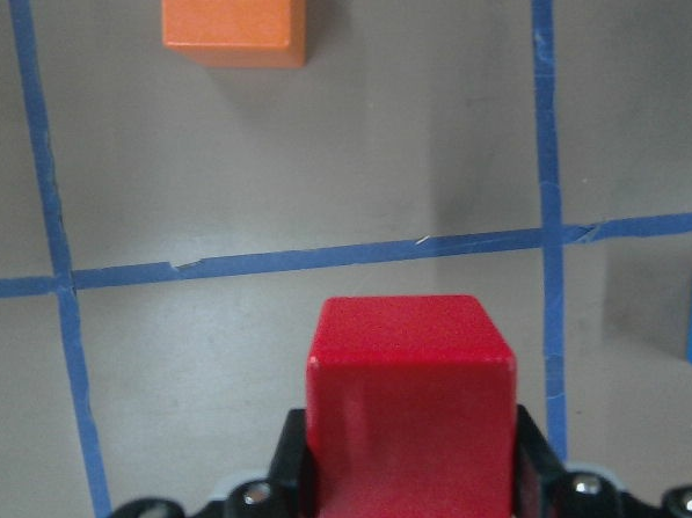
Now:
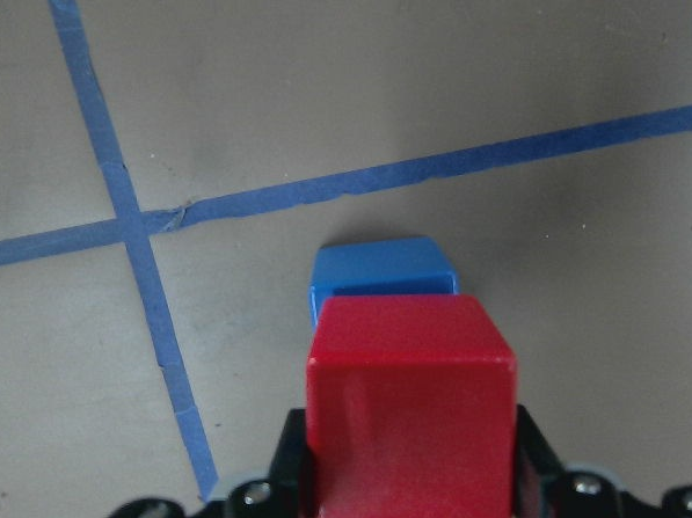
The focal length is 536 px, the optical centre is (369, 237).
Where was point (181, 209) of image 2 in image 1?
[596, 225]
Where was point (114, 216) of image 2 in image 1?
[539, 226]
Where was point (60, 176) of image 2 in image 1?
[506, 189]
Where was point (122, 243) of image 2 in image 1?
[540, 249]
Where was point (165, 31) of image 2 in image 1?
[617, 86]
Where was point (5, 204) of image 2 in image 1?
[455, 207]
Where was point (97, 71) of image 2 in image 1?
[557, 110]
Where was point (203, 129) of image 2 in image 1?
[628, 164]
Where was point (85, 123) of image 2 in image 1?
[537, 149]
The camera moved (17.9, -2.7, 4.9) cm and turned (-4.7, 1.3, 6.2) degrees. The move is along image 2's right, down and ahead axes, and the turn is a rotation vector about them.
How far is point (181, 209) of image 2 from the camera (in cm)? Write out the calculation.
Match in image 1: (596, 225)
Lens distortion: small
With the camera's turn undone = (596, 225) rotated by (4.7, -1.3, -6.2) degrees = (578, 157)
Disparity in x = 578 - 181 = 397 px
Pixels from centre = 578 - 369 = 209 px
Depth = (focal length * move right - pixels from centre * move ahead) / disparity = (536 * 17.9 - 209 * 4.9) / 397 = (9594.4 - 1024.1) / 397 = 8570.3 / 397 = 21.6 cm
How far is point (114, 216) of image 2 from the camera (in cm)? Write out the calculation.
Match in image 1: (539, 226)
Lens distortion: small
With the camera's turn undone = (539, 226) rotated by (4.7, -1.3, -6.2) degrees = (522, 164)
Disparity in x = 522 - 114 = 408 px
Pixels from centre = 522 - 369 = 153 px
Depth = (focal length * move right - pixels from centre * move ahead) / disparity = (536 * 17.9 - 153 * 4.9) / 408 = (9594.4 - 749.7) / 408 = 8844.7 / 408 = 21.7 cm
